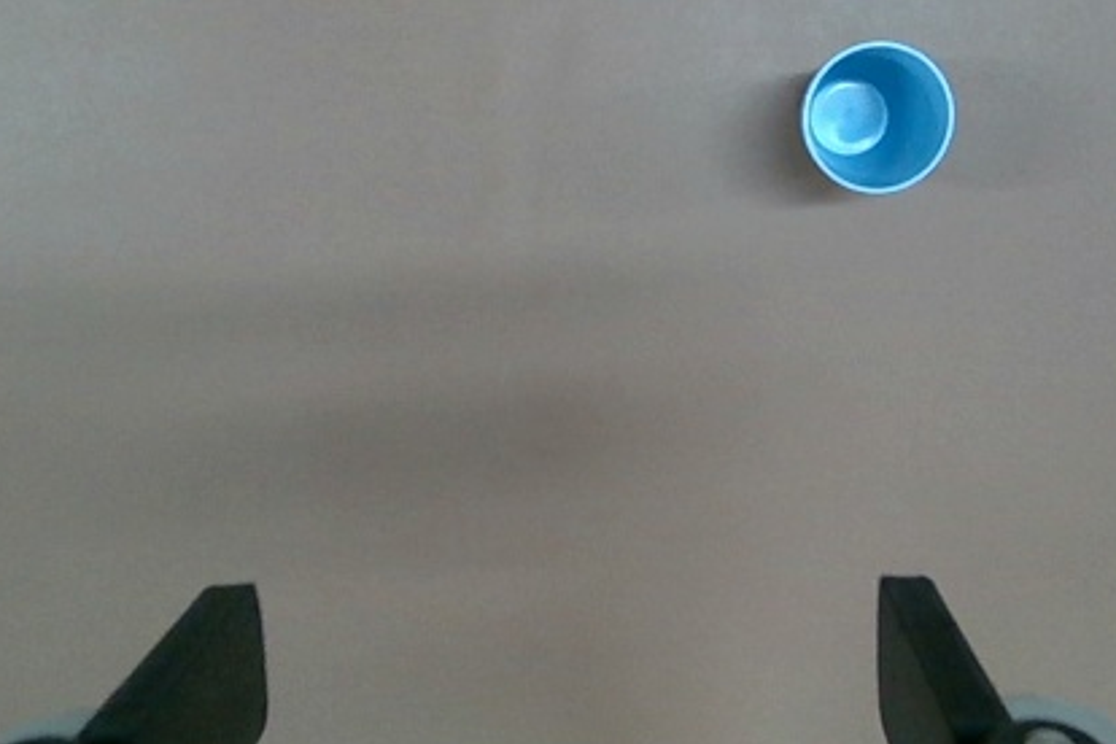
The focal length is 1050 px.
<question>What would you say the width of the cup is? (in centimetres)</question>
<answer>9</answer>
